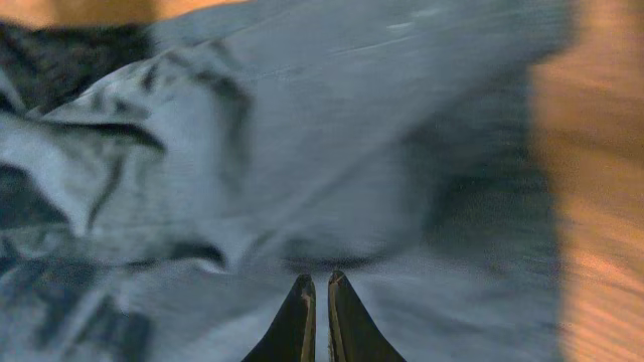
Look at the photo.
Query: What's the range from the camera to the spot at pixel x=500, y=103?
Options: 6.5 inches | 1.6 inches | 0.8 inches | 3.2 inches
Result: 6.5 inches
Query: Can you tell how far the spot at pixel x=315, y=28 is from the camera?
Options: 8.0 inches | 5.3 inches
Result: 8.0 inches
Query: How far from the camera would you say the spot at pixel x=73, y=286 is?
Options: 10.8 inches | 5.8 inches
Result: 10.8 inches
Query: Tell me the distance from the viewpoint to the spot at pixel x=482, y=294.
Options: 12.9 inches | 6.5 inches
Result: 6.5 inches
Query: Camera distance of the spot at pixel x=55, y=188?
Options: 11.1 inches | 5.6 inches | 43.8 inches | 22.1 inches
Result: 11.1 inches
